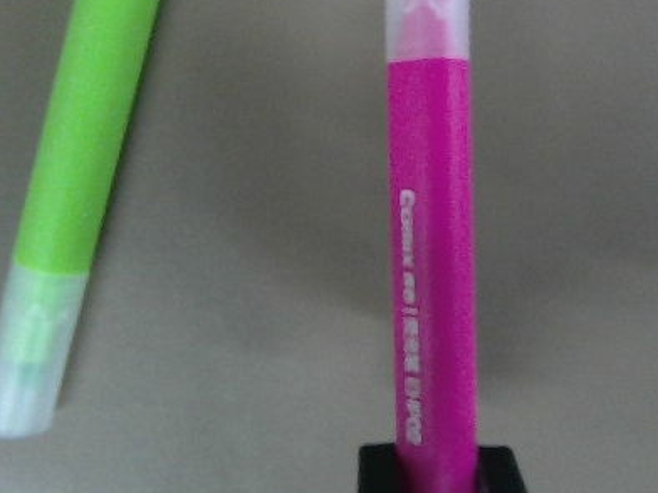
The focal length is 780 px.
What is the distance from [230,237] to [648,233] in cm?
10.0

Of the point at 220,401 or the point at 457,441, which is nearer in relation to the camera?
the point at 457,441

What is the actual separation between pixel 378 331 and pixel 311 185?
0.038 metres

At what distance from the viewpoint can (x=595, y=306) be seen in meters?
0.187

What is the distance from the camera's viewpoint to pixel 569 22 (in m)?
0.176

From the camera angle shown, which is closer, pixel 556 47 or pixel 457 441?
pixel 457 441

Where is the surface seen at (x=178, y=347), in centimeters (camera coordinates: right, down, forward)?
(-3.4, 2.3, 17.9)

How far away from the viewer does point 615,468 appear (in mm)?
194

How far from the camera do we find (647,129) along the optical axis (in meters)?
0.181

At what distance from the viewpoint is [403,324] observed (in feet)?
0.463

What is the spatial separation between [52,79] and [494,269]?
0.107m

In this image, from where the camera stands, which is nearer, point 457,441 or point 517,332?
point 457,441

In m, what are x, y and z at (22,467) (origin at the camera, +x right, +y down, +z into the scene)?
(-0.068, 0.049, 0.180)

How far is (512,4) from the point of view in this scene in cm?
17.4

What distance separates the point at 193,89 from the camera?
0.171m

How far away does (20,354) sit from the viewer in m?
0.163

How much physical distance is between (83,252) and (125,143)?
0.026m

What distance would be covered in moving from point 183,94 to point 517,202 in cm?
8.0

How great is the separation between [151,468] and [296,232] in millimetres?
63

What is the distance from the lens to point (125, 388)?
179mm

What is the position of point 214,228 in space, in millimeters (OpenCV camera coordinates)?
(-25, -4, 176)
